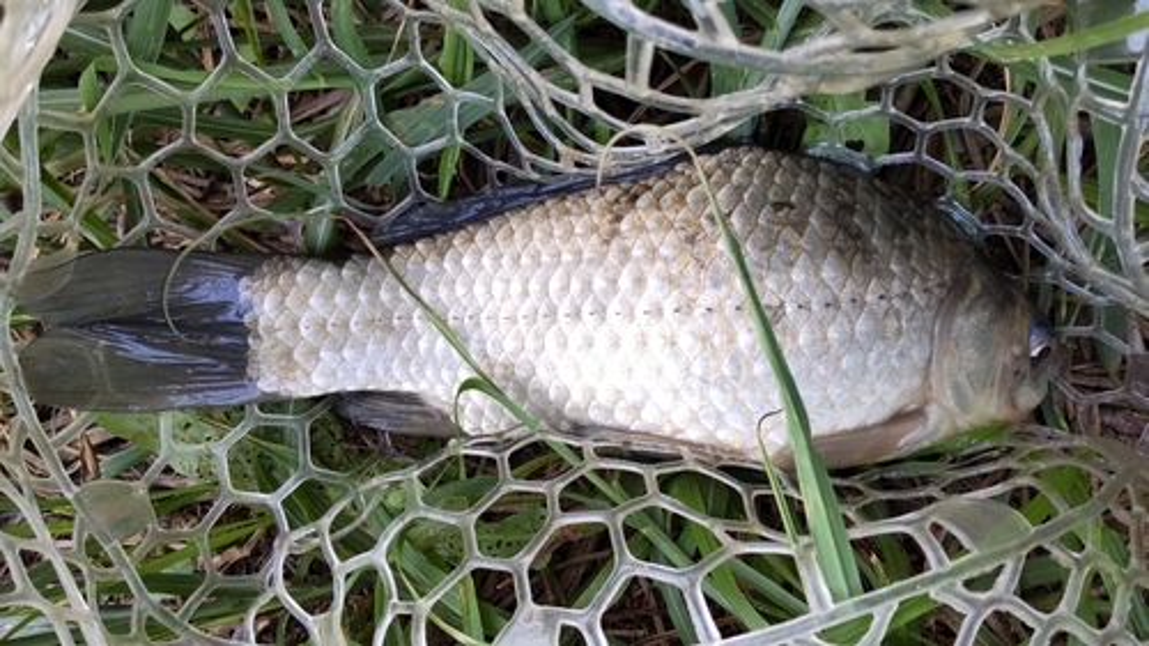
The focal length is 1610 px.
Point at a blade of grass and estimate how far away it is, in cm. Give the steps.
Pixel: (796, 428)
Edges: (658, 129), (851, 594)
Size in pixels = sqrt((851 - 658)^2 + (594 - 129)^2) = 503 px
True size ≈ 12.8 cm
Distance = focal length * true size / size in pixels = 1610 * 12.8 / 503 = 41.0 cm
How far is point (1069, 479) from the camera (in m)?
0.466
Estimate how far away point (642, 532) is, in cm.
49.1
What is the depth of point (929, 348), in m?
0.463
